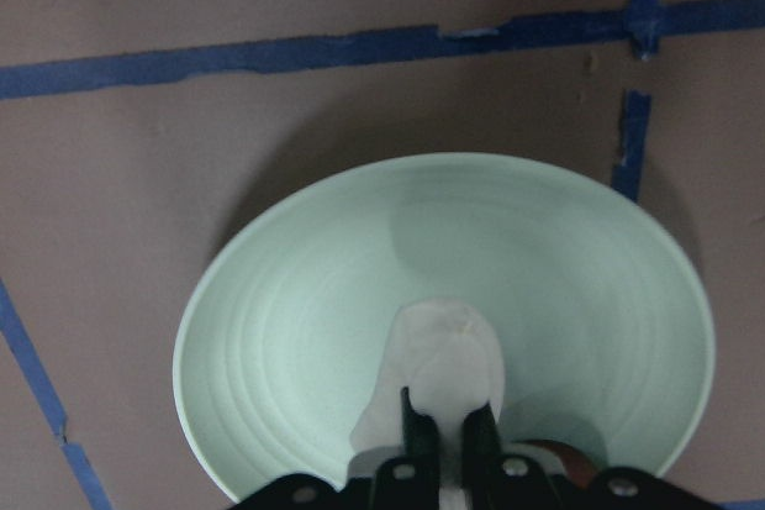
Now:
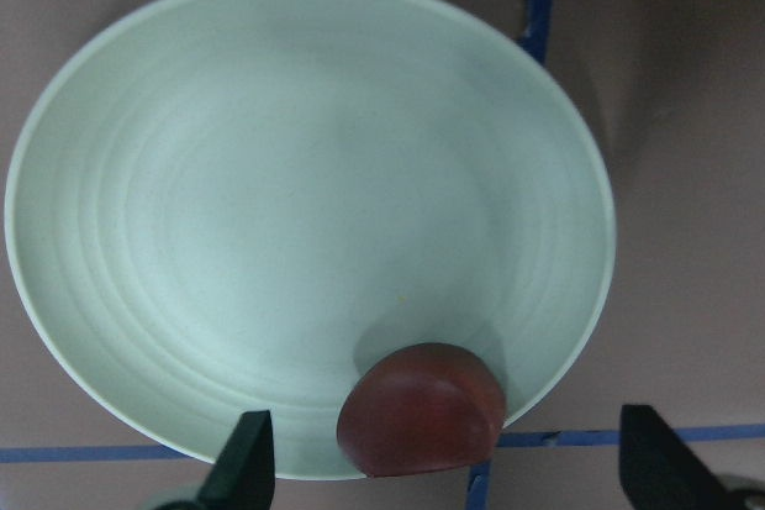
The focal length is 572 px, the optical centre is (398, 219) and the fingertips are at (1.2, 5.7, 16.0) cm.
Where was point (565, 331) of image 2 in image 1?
[667, 426]
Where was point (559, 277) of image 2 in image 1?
[660, 378]
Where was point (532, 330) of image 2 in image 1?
[633, 424]
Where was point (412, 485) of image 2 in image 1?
out of view
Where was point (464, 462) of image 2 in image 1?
out of view
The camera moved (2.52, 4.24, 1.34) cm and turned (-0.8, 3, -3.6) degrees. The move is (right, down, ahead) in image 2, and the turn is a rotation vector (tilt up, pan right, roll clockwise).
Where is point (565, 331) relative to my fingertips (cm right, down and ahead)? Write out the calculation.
In image 1: (667, 426)
Lens distortion: small
Corrected for the turn = (667, 426) rotated by (0.8, -3, 3.6) degrees = (617, 428)
Shift in y = 428 − 331 = 97 px
Pixels from centre = 428 − 219 = 209 px
Depth = (focal length × move down − pixels from centre × move ahead) ÷ shift = (572 × 4.24 − 209 × 1.34) ÷ 97 = (2425.28 − 280.06) ÷ 97 = 2145.22 ÷ 97 = 22.1 cm
Right of the camera = (x − centre x) × depth ÷ focal length = (565 − 398) × 22.1 ÷ 572 = 6.5 cm
Down from the camera = (y − centre y) × depth ÷ focal length = (331 − 219) × 22.1 ÷ 572 = 4.3 cm
Offset = (right, down, depth) − fingertips = (6.5, 4.3, 22.1) − (1.2, 5.7, 16.0) = (5.3, -1.4, 6.1) cm
Would closing now pinch that exact spot? no
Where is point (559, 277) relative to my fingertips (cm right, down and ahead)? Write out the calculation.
In image 1: (660, 378)
Lens distortion: small
Corrected for the turn = (660, 378) rotated by (0.8, -3, 3.6) degrees = (614, 381)
Shift in y = 381 − 277 = 104 px
Pixels from centre = 381 − 219 = 162 px
Depth = (focal length × move down − pixels from centre × move ahead) ÷ shift = (572 × 4.24 − 162 × 1.34) ÷ 104 = (2425.28 − 217.08) ÷ 104 = 2208.2 ÷ 104 = 21.2 cm
Right of the camera = (x − centre x) × depth ÷ focal length = (559 − 398) × 21.2 ÷ 572 = 6.0 cm
Down from the camera = (y − centre y) × depth ÷ focal length = (277 − 219) × 21.2 ÷ 572 = 2.1 cm
Offset = (right, down, depth) − fingertips = (6.0, 2.1, 21.2) − (1.2, 5.7, 16.0) = (4.8, -3.6, 5.2) cm
Would closing now pinch that exact spot? no
